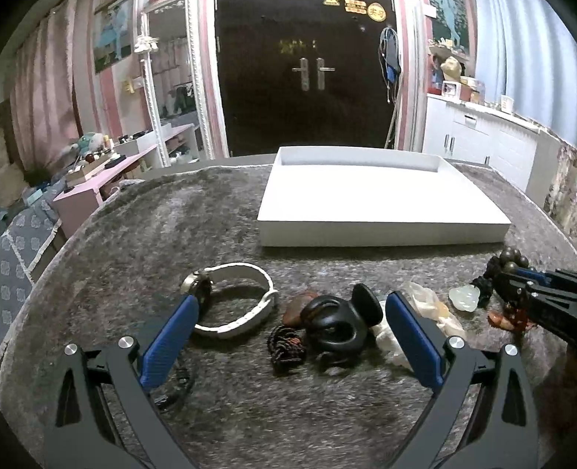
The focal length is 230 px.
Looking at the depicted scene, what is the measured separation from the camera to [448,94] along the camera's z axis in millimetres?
1017

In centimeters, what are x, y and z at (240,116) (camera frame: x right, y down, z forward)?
(-38.5, -94.5, 163.0)

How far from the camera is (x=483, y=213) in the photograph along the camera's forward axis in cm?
25.5

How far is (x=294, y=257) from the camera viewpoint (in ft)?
0.74

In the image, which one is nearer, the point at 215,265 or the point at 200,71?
the point at 215,265

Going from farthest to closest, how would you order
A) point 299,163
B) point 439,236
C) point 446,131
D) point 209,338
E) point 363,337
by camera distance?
1. point 446,131
2. point 299,163
3. point 439,236
4. point 209,338
5. point 363,337

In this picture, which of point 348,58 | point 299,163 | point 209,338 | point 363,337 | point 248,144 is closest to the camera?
point 363,337

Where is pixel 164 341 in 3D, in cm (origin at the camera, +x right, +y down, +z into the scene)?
(-4.7, 4.0, 7.0)

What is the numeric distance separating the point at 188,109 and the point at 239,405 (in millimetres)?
2137

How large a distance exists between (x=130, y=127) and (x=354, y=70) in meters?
1.79

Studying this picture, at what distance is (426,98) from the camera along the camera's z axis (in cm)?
123.7

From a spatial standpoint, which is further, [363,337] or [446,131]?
[446,131]

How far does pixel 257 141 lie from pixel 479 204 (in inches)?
69.23

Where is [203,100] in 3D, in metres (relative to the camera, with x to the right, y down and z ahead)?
(-0.564, -0.885, 1.249)

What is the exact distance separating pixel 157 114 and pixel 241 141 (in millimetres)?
740

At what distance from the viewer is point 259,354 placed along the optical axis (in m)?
0.15

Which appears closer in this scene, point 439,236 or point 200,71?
point 439,236

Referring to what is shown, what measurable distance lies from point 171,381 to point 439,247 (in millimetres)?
292

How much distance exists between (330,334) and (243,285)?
3.81 inches

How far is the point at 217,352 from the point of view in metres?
0.15

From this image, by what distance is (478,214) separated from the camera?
0.870 ft

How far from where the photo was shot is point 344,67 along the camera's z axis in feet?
4.54

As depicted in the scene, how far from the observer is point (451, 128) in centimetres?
105.8
